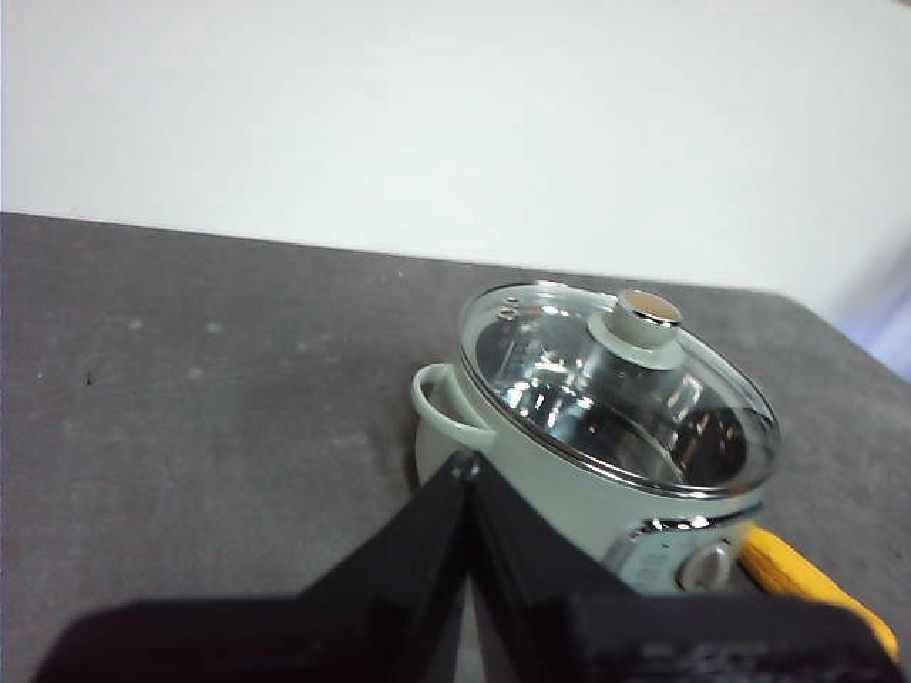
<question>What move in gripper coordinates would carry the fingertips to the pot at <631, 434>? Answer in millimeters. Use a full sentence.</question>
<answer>Shift 142 mm to the right, 197 mm down and 378 mm forward.</answer>
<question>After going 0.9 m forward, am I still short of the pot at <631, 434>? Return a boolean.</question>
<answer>False</answer>
